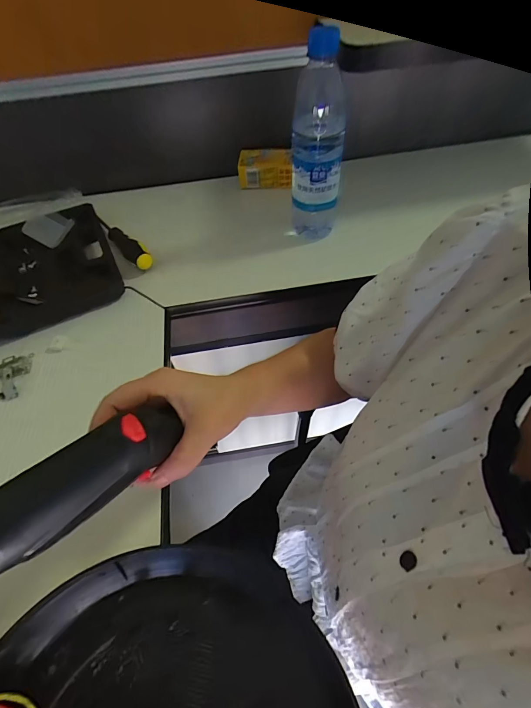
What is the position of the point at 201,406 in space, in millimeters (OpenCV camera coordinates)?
(-46, 38, 245)

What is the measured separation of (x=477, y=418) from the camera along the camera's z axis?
20.4 cm

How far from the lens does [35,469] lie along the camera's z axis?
7.50 inches

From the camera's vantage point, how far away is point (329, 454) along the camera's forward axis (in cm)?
48.6

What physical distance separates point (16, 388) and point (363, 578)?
386 millimetres

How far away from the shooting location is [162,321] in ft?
1.452

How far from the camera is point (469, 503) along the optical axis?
0.202 meters

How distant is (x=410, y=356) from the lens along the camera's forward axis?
0.265 metres

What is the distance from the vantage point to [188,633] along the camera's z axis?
0.250 metres

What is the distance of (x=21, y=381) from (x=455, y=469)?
43.1 centimetres

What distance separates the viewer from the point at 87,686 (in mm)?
233

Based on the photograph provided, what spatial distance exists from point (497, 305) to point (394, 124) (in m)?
0.466

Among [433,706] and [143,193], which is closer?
[433,706]

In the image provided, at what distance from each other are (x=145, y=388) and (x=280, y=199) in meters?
0.475

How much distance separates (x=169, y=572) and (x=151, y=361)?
9.06 inches

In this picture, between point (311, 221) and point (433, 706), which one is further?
point (311, 221)

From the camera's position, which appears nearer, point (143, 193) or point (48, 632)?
point (48, 632)

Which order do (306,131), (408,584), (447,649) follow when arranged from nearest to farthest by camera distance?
(447,649)
(408,584)
(306,131)

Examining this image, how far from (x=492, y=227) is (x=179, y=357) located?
1.570 ft

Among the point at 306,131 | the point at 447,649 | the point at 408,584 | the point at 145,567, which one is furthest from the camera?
the point at 306,131

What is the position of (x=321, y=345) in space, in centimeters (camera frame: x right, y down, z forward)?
(6.5, -1.0, 39.3)

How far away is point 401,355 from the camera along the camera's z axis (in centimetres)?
26.9

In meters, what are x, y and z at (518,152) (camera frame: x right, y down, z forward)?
(0.434, -0.346, 0.588)
